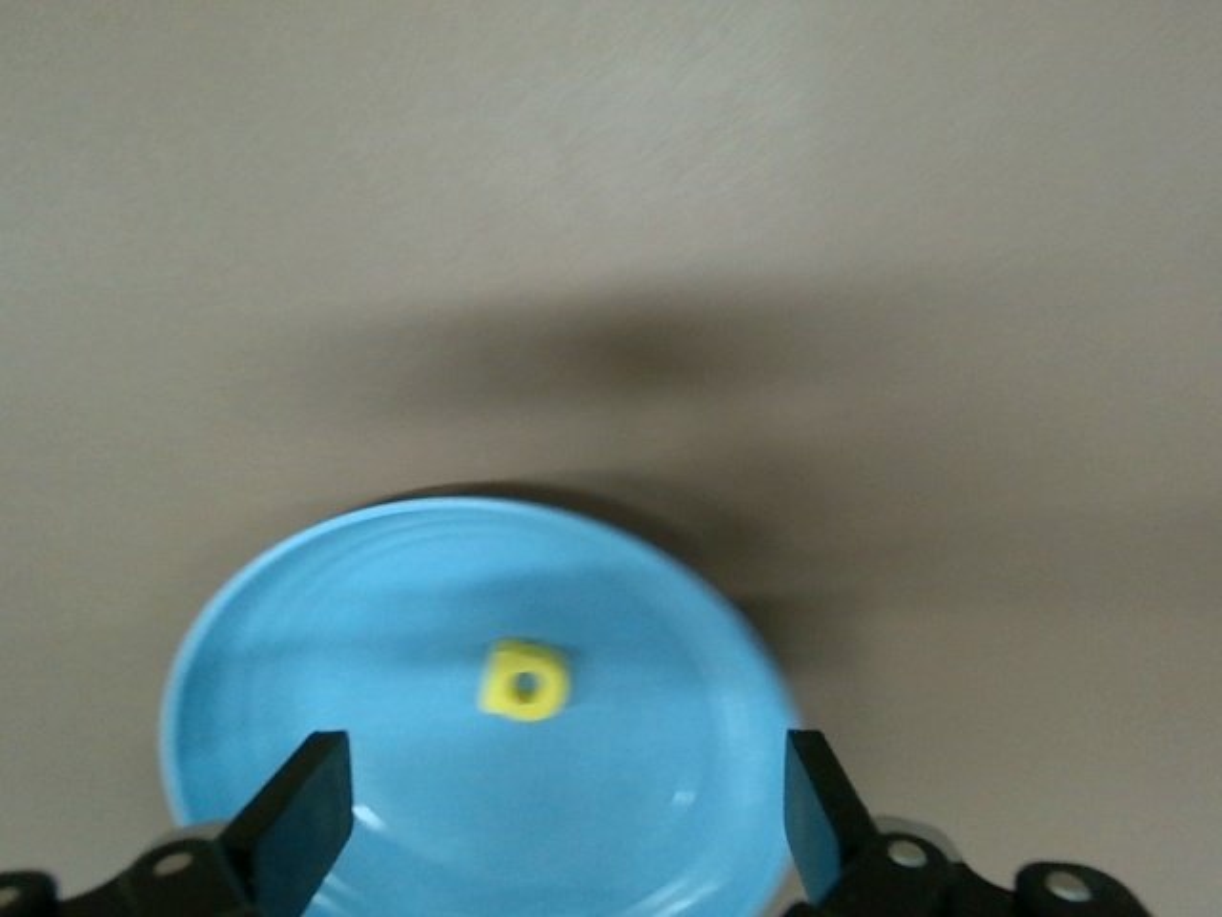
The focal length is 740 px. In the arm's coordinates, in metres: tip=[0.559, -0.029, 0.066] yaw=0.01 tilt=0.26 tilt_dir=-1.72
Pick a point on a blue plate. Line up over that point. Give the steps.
Blue plate: pixel (587, 765)
Going straight down, the gripper lands at: (591, 596)
Gap right in the picture ≈ -0.004 m
Gap up in the picture ≈ -0.063 m
Picture right, in the arm's axes = (cos(yaw), sin(yaw)) = (cos(0.01), sin(0.01)) = (1.000, 0.010)
Picture up, in the arm's axes = (-sin(yaw), cos(yaw)) = (-0.010, 1.000)
Move = gap right · picture right + gap up · picture up = -0.004 · (1.000, 0.010) + (-0.063) · (-0.010, 1.000) = (-0.003, -0.063) m
Goal = tip + move = (0.559, -0.029) + (-0.003, -0.063) = (0.556, -0.092) m
Length of the move = √((-0.003)² + (-0.063)²) = 0.063 m
Lined up before the move (within 0.02 m)? 0.063 ≥ 0.02, so no
